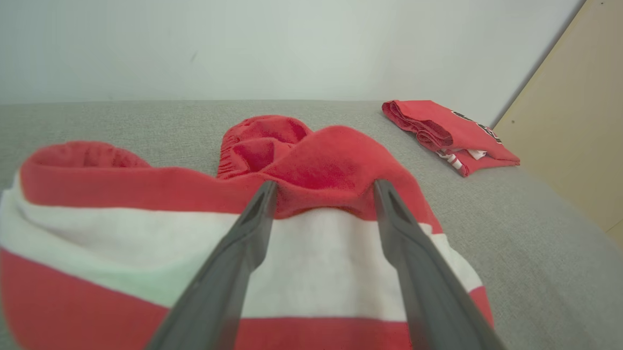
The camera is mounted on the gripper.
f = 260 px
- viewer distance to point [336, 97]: 628mm.
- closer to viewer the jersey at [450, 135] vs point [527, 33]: The jersey at [450, 135].
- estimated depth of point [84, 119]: 228mm.
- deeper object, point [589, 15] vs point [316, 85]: Point [589, 15].
